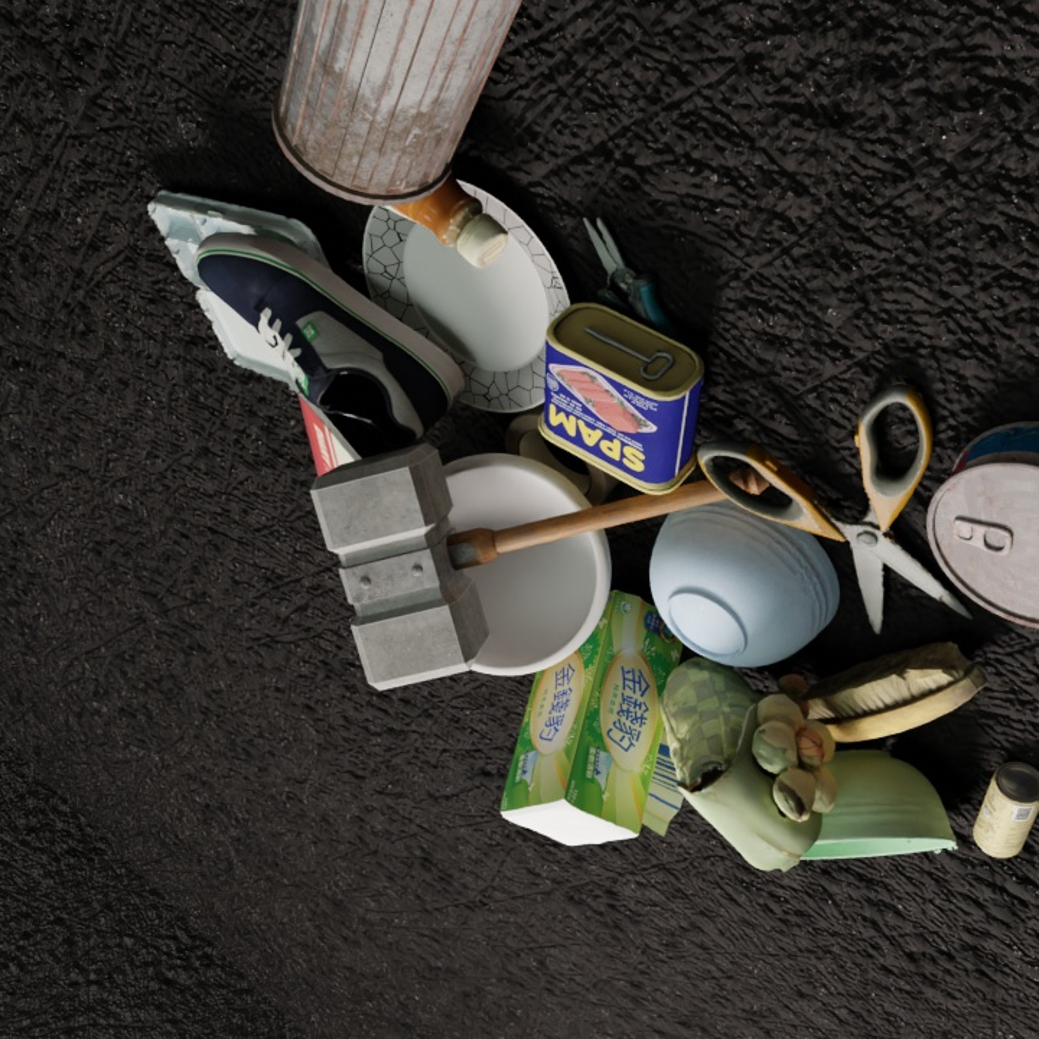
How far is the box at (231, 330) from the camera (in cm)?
111.8
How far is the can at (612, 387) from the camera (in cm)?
90.8
